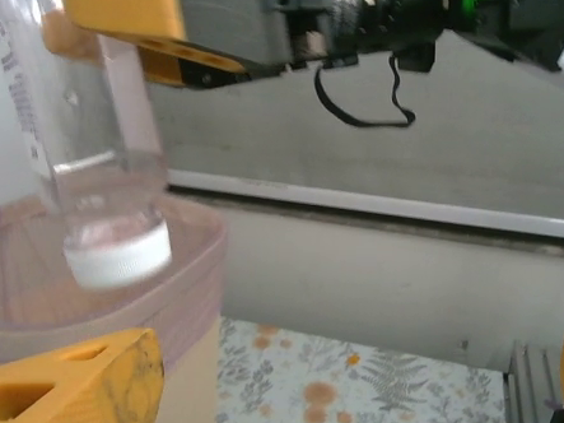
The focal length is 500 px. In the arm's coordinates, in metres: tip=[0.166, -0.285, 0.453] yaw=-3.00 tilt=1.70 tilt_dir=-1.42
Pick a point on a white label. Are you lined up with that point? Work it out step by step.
White label: at (18, 80)
Spot straight below the gripper: below the picture
Offset right in the picture: about -0.098 m
Offset up in the picture: about 0.062 m
Picture right, in the arm's axes = (cos(yaw), sin(yaw)) = (cos(-3.00), sin(-3.00)) = (-0.990, -0.141)
Picture up, in the arm's axes = (-sin(yaw), cos(yaw)) = (0.141, -0.990)
Move = offset right * picture right + offset up * picture up = -0.098 * (-0.990, -0.141) + 0.062 * (0.141, -0.990) = (0.106, -0.048) m
Target = tip + move = (0.166, -0.285) + (0.106, -0.048) = (0.272, -0.333) m
Length of the move = sqrt(0.106^2 + (-0.048)^2) = 0.116 m
Lined up (within 0.02 m)? 0.116 >= 0.02, so no
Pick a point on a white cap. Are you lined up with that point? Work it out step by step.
White cap: at (122, 265)
Spot straight below the gripper: below the picture
Offset right in the picture: about -0.077 m
Offset up in the picture: about 0.068 m
Picture right, in the arm's axes = (cos(yaw), sin(yaw)) = (cos(-3.00), sin(-3.00)) = (-0.990, -0.141)
Picture up, in the arm's axes = (-sin(yaw), cos(yaw)) = (0.141, -0.990)
Move = offset right * picture right + offset up * picture up = -0.077 * (-0.990, -0.141) + 0.068 * (0.141, -0.990) = (0.086, -0.056) m
Target = tip + move = (0.166, -0.285) + (0.086, -0.056) = (0.252, -0.341) m
Length of the move = sqrt(0.086^2 + (-0.056)^2) = 0.103 m
Lined up (within 0.02 m)? 0.103 >= 0.02, so no
